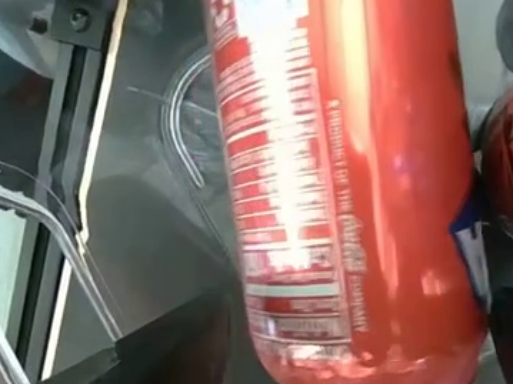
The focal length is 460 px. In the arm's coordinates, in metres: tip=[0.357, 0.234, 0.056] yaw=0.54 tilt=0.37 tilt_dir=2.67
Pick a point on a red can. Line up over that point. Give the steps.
Red can: pixel (340, 86)
Going straight down, the gripper lands at: (360, 308)
Offset right in the picture ≈ -0.001 m
Offset up in the picture ≈ 0.045 m
Picture right, in the arm's axes = (cos(yaw), sin(yaw)) = (cos(0.54), sin(0.54)) = (0.858, 0.514)
Picture up, in the arm's axes = (-sin(yaw), cos(yaw)) = (-0.514, 0.858)
Move = offset right · picture right + offset up · picture up = -0.001 · (0.858, 0.514) + 0.045 · (-0.514, 0.858) = (-0.024, 0.038) m
New position = tip + move = (0.357, 0.234) + (-0.024, 0.038) = (0.333, 0.272) m
Length of the move = √((-0.024)² + 0.038²) = 0.045 m
Lined up to begin with (within 0.02 m)? 0.045 ≥ 0.02, so no
